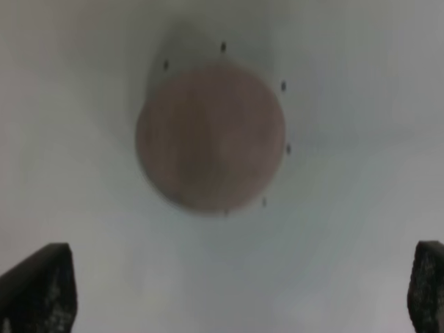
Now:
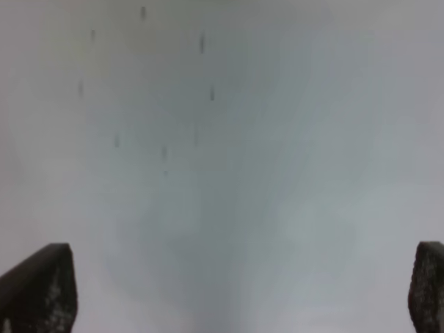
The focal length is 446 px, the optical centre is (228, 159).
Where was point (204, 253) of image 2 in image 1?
[264, 300]
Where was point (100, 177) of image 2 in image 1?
[153, 201]
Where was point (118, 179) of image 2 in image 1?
[174, 204]
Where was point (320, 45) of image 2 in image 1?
[415, 64]
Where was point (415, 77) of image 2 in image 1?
out of view
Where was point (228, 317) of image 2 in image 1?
out of view
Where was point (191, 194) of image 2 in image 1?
[255, 227]
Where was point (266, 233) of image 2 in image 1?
[340, 280]
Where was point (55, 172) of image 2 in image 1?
[104, 191]
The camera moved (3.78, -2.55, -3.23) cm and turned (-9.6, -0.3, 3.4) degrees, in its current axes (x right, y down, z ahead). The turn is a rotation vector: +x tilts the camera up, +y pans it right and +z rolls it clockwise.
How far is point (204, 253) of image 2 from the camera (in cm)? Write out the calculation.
In image 1: (264, 300)
Lens distortion: small
With the camera's turn undone = (264, 300) rotated by (9.6, 0.3, -3.4) degrees = (271, 219)
Parallax in x = 271 - 204 = 67 px
Pixels from centre = 271 - 228 = 43 px
Depth = (focal length * move right - pixels from centre * move ahead) / parallax = (446 * 3.78 - 43 * (-3.23)) / 67 = (1685.88 - (-138.89)) / 67 = 1824.77 / 67 = 27.2 cm
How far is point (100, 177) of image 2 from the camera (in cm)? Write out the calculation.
In image 1: (153, 201)
Lens distortion: small
With the camera's turn undone = (153, 201) rotated by (9.6, 0.3, -3.4) degrees = (156, 130)
Parallax in x = 156 - 100 = 56 px
Pixels from centre = 156 - 228 = -72 px
Depth = (focal length * move right - pixels from centre * move ahead) / parallax = (446 * 3.78 - (-72) * (-3.23)) / 56 = (1685.88 - 232.56) / 56 = 1453.32 / 56 = 26.0 cm
